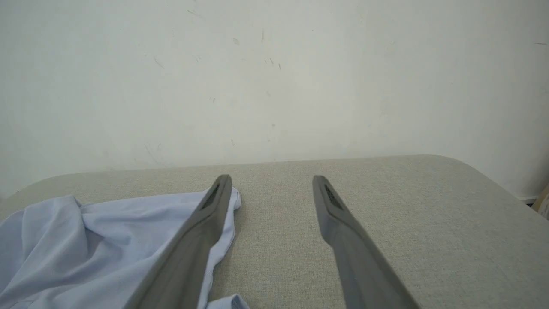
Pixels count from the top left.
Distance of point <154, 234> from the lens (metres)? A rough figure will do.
In camera coordinates, point <154, 234> has a depth of 0.28 metres.

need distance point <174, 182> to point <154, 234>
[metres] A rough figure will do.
The straight-line distance between point <174, 182> and point <154, 234> is 0.17 metres.

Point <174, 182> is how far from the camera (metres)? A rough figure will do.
As far as I can tell, point <174, 182> is 0.44 metres from the camera.

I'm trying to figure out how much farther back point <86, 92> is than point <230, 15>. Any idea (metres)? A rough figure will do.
The depth gap between point <230, 15> and the farther point <86, 92> is 0.10 metres.

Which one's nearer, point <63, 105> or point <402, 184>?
Of the two, point <63, 105> and point <402, 184>, the one nearest the camera is point <402, 184>.

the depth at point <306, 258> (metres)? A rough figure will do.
From where the picture was taken, point <306, 258> is about 0.26 metres away.

